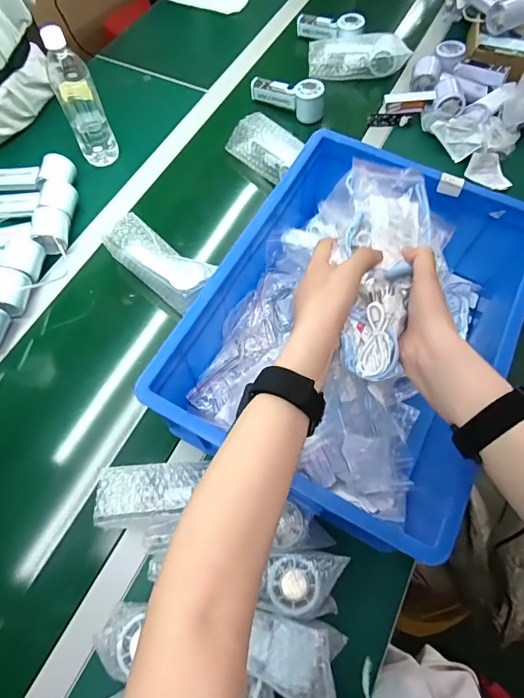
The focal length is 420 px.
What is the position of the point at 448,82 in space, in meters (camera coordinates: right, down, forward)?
(0.367, -0.526, 0.828)

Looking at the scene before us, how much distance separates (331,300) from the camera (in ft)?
1.092

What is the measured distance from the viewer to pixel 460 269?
68.1 cm

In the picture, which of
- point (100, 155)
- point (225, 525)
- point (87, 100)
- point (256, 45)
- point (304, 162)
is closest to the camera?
point (225, 525)

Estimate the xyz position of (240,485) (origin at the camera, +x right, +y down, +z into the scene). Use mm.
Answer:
(-14, 89, 273)

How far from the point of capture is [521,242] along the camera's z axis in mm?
583

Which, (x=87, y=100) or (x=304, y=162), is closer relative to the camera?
(x=304, y=162)

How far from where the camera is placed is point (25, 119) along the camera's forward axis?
81.7 centimetres

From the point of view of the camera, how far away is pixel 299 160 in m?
0.583

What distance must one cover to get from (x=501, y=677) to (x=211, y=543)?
3.774 feet

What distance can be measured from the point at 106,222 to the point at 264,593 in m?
0.633

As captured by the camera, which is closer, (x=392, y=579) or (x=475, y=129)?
(x=392, y=579)

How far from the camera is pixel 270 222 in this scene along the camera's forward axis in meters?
0.557

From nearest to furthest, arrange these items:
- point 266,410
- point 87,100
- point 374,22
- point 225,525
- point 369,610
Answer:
point 225,525, point 266,410, point 369,610, point 87,100, point 374,22

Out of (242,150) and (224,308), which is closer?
(224,308)

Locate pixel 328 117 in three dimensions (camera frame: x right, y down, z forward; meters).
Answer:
(0.150, -0.522, 0.945)

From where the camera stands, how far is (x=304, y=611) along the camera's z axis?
0.446m

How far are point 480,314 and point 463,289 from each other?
0.051 m

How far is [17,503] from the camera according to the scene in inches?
29.56

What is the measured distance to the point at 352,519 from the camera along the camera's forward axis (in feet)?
1.317

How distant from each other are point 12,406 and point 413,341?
0.705m

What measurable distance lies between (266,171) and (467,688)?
0.803 meters

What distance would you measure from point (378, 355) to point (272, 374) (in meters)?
0.101
